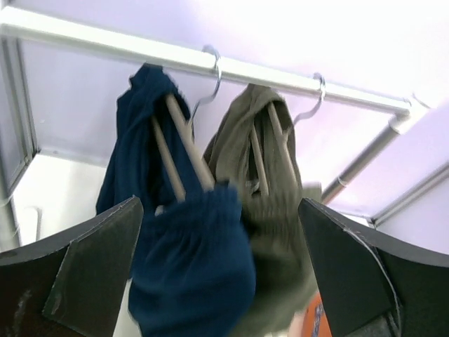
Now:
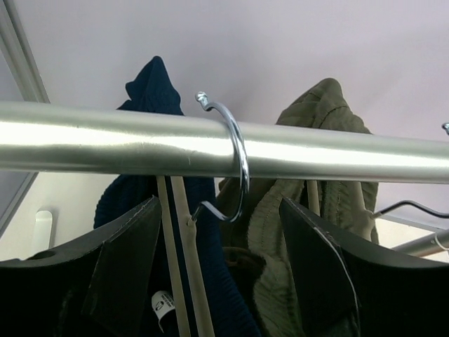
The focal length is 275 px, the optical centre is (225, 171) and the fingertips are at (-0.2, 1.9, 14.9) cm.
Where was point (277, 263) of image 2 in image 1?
[237, 183]
